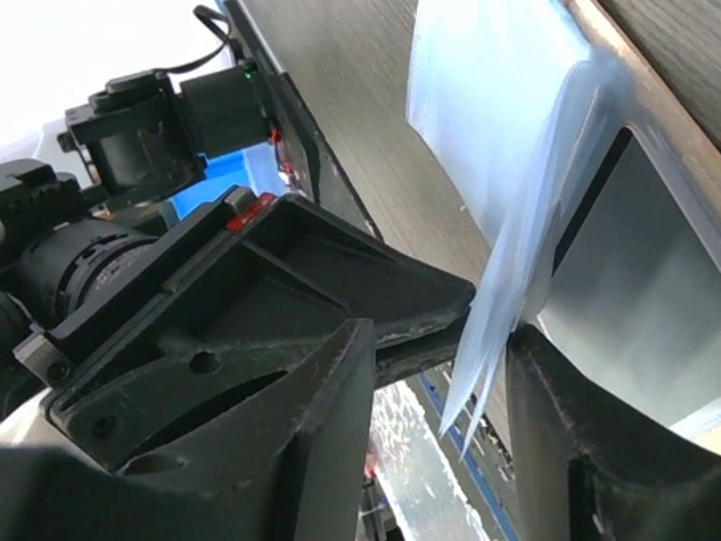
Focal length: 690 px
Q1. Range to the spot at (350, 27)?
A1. 309 mm

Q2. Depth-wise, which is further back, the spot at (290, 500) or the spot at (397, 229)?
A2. The spot at (397, 229)

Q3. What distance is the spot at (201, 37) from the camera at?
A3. 843 mm

